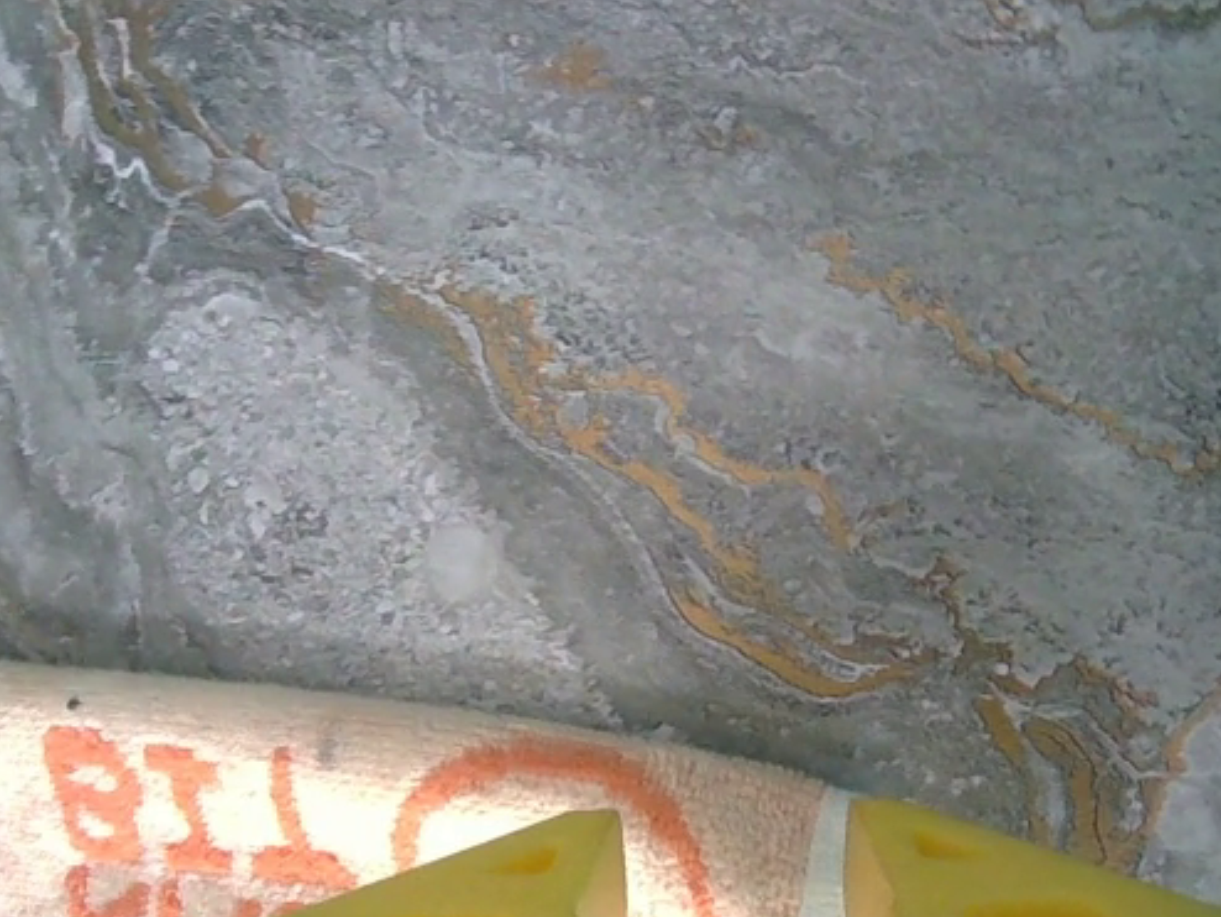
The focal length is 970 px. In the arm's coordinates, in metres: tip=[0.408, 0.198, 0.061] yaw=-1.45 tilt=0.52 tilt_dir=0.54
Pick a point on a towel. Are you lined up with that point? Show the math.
Towel: at (124, 819)
Where the gripper would land: (798, 753)
Error right in the picture ≈ -0.103 m
Error up in the picture ≈ -0.013 m
Picture right, in the arm's axes = (cos(yaw), sin(yaw)) = (cos(-1.45), sin(-1.45)) = (0.121, -0.993)
Picture up, in the arm's axes = (-sin(yaw), cos(yaw)) = (0.993, 0.121)
Move = error right * picture right + error up * picture up = -0.103 * (0.121, -0.993) + (-0.013) * (0.993, 0.121) = (-0.025, 0.101) m
New position = tip + move = (0.408, 0.198) + (-0.025, 0.101) = (0.383, 0.299) m
Length of the move = sqrt((-0.025)^2 + 0.101^2) = 0.104 m
Lined up (within 0.02 m)? 0.104 >= 0.02, so no
